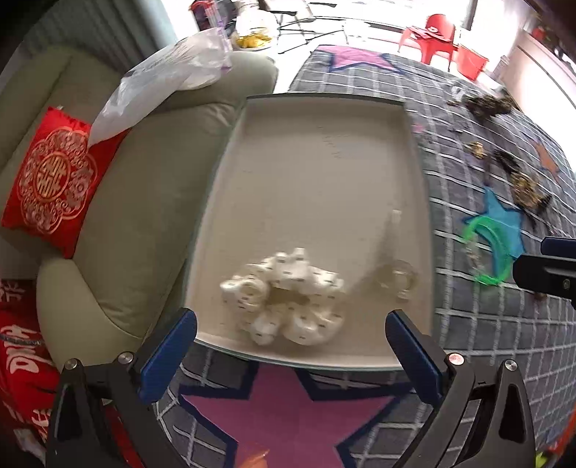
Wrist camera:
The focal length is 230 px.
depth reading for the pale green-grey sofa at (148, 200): 0.383 m
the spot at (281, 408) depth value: 0.160 m
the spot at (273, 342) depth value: 0.165 m
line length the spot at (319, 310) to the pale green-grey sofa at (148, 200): 0.389 m
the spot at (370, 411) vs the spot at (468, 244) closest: the spot at (370, 411)
